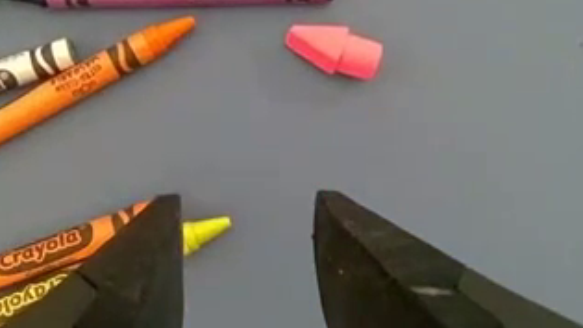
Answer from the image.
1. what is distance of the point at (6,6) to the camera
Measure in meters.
0.158 m
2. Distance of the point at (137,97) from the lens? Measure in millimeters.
162 mm
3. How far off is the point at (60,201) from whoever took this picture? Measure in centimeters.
15.9 cm
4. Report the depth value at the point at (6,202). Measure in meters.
0.157 m
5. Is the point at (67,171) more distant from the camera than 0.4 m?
no
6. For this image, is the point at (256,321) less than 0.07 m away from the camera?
no
